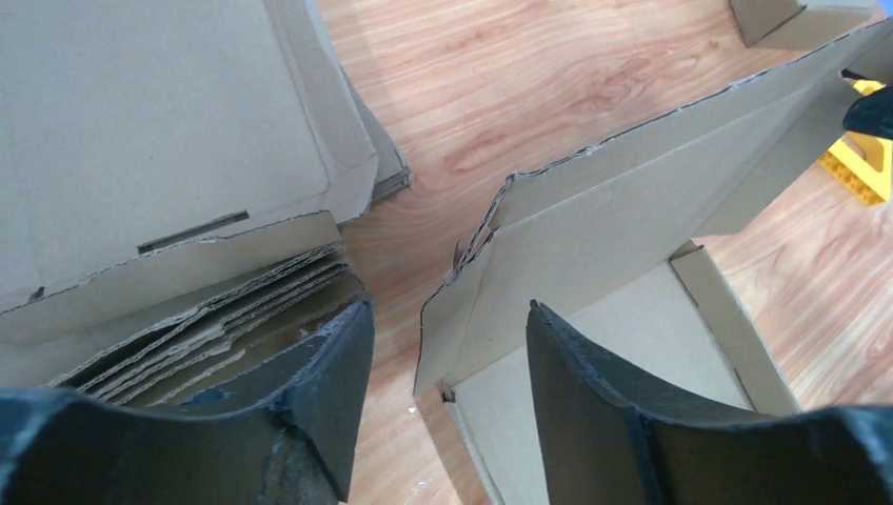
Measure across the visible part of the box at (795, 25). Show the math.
Real size ≈ 10.5 cm
Edges: (738, 25), (858, 25)
Size in pixels = 858 - 738 = 120 px
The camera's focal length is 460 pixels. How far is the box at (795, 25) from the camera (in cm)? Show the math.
Depth = focal length * real size / size in pixels = 460 * 10.5 / 120 = 40.2 cm
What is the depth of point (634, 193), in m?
0.168
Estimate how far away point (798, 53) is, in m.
0.436
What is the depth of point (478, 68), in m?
0.327
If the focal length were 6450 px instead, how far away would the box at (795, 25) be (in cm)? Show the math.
Depth = focal length * real size / size in pixels = 6450 * 10.5 / 120 = 564.4 cm
